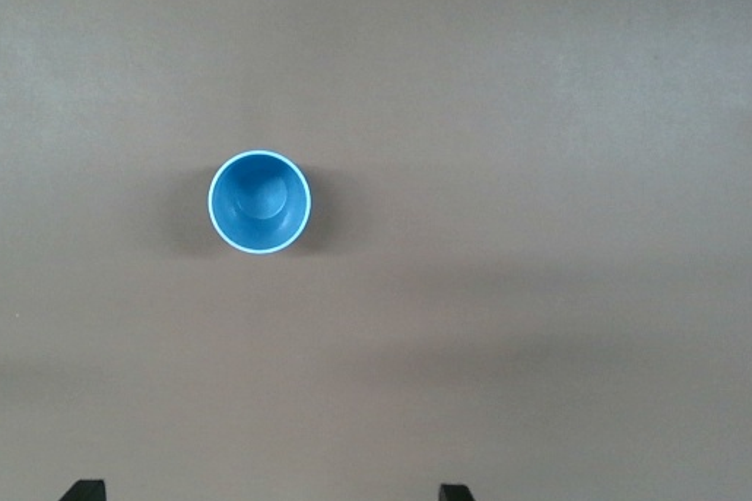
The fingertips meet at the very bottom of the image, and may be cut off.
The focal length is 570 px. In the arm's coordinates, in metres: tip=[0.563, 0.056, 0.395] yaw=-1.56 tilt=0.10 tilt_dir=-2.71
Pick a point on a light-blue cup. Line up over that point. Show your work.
Light-blue cup: at (260, 193)
Spot straight below the gripper: (282, 267)
Offset right in the picture ≈ -0.019 m
Offset up in the picture ≈ 0.072 m
Picture right, in the arm's axes = (cos(yaw), sin(yaw)) = (cos(-1.56), sin(-1.56)) = (0.011, -1.000)
Picture up, in the arm's axes = (-sin(yaw), cos(yaw)) = (1.000, 0.011)
Move = offset right * picture right + offset up * picture up = -0.019 * (0.011, -1.000) + 0.072 * (1.000, 0.011) = (0.072, 0.020) m
Goal = tip + move = (0.563, 0.056) + (0.072, 0.020) = (0.635, 0.076) m
Length of the move = sqrt(0.072^2 + 0.020^2) = 0.075 m
Lined up before moving (within 0.02 m)? 0.075 >= 0.02, so no
